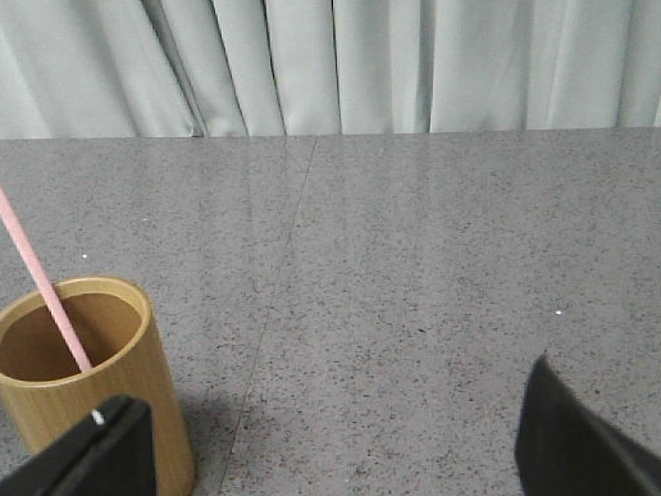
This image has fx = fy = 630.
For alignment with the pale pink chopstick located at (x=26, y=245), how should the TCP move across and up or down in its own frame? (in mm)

left 155 millimetres / down 35 millimetres

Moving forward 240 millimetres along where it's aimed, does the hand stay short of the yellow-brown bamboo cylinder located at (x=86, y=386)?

nope

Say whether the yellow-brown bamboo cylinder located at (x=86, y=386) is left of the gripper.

yep

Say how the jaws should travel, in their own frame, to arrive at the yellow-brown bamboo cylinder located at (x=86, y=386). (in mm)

left 109 millimetres / down 82 millimetres / forward 151 millimetres

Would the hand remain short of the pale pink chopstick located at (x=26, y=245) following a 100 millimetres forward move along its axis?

yep

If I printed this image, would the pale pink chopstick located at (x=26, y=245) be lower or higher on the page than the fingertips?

higher

